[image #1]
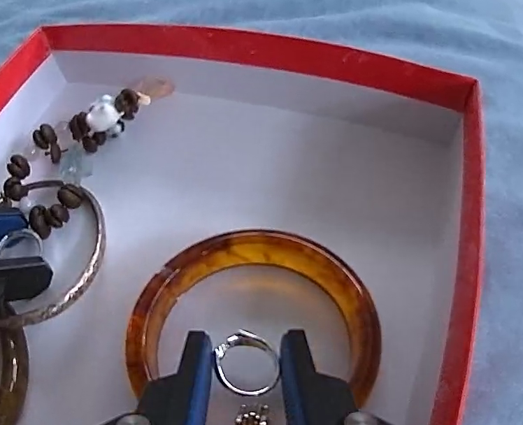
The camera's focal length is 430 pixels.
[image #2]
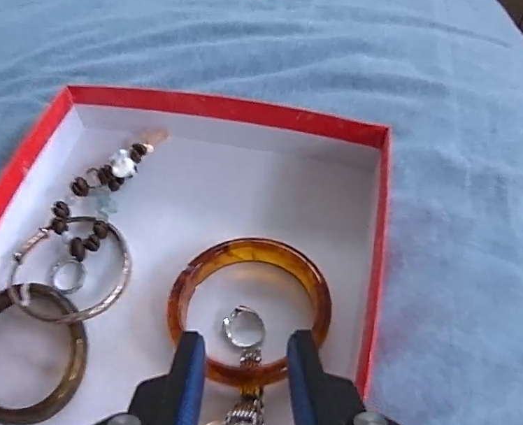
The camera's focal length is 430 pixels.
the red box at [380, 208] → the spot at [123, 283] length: 5.3 inches
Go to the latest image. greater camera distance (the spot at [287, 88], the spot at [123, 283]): the spot at [287, 88]
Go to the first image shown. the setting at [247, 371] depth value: 5.0 inches
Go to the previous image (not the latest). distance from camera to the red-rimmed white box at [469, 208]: 4.9 inches
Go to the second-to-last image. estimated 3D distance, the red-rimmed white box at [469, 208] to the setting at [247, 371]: 3.4 inches
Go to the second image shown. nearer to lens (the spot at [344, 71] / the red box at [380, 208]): the red box at [380, 208]
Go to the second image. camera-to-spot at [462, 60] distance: 13.5 inches
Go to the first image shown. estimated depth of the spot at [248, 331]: 5.3 inches
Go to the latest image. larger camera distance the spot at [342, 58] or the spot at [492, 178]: the spot at [342, 58]
